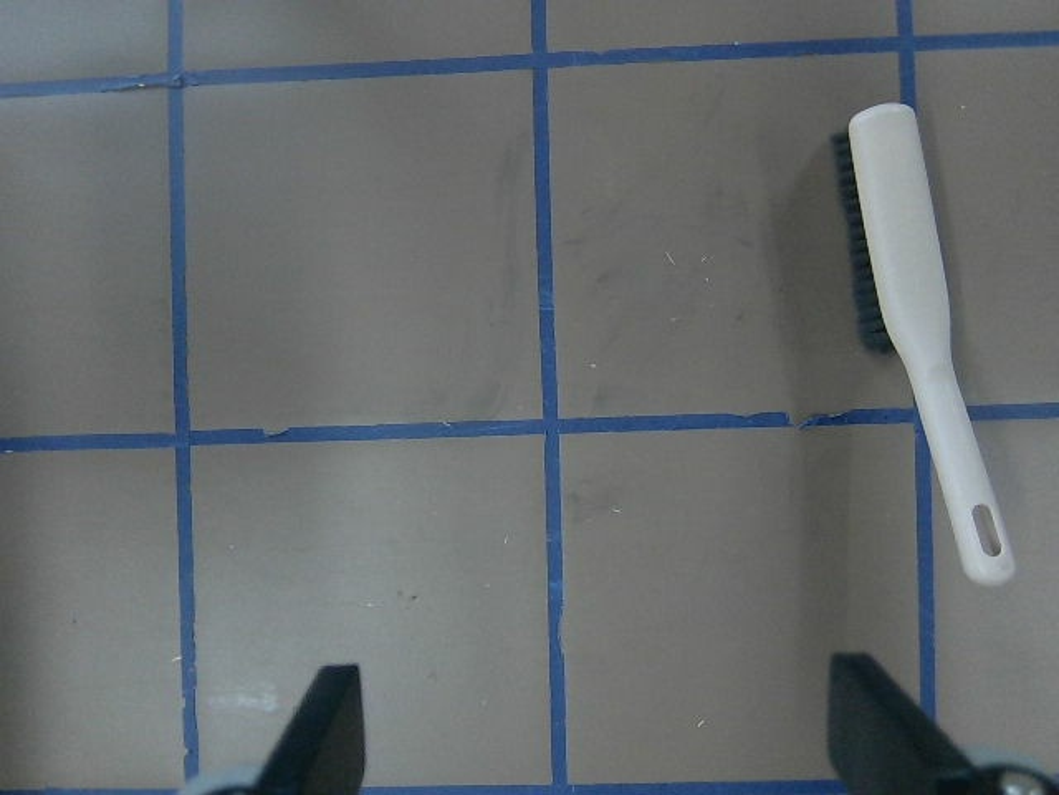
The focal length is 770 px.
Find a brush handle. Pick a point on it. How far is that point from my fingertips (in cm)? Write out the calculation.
Where the fingertips would meet: pixel (590, 677), depth ~ 16.0 cm
Brush handle: pixel (972, 505), depth ~ 40.9 cm
Ahead = object depth - fingertip depth = 40.9 - 16.0 = 24.9 cm
Right of the fingertips ~ 22.3 cm
Down from the fingertips ~ -0.2 cm
Total distance = sqrt(ahead**2 + right**2 + down**2) = sqrt(24.9**2 + 22.3**2 + (-0.2)**2) = 33.4 cm
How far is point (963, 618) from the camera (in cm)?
48.8
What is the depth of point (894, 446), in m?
0.489
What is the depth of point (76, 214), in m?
0.508
